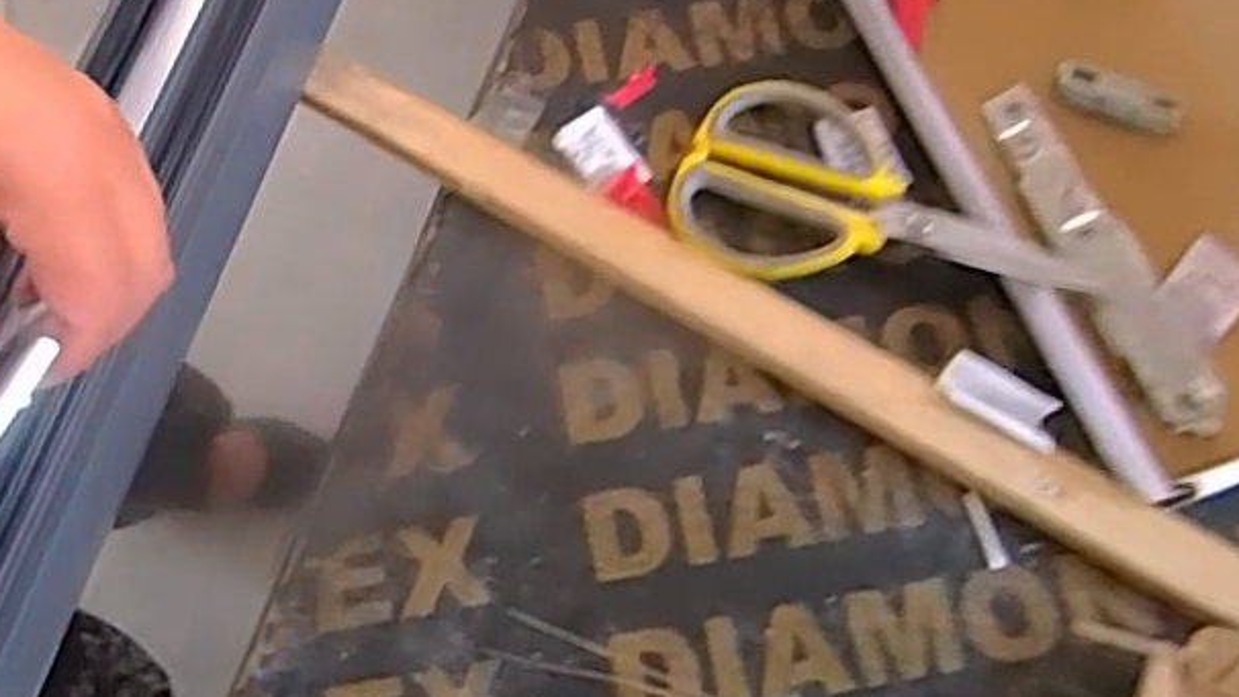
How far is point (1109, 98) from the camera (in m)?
0.49
